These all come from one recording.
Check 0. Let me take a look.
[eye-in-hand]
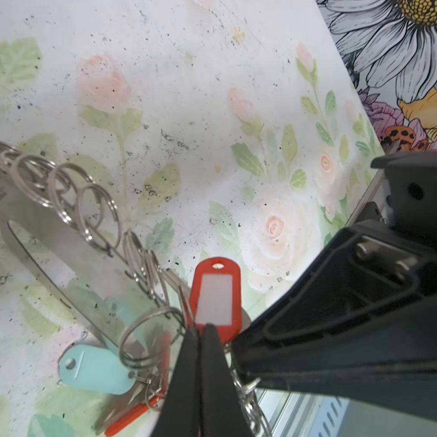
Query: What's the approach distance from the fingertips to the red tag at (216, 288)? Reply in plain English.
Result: It's 2.9 cm.
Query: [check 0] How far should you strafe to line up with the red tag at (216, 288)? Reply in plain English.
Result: Roughly 0.8 cm right for the red tag at (216, 288).
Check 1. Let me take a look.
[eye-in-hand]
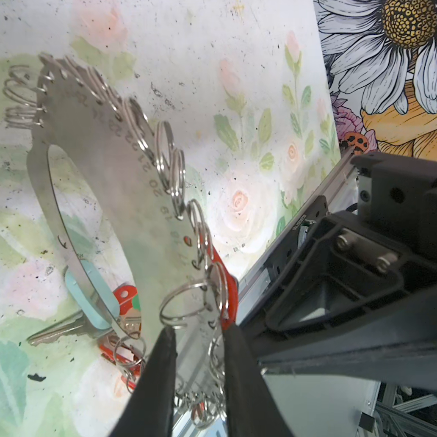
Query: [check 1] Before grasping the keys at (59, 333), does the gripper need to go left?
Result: Yes.
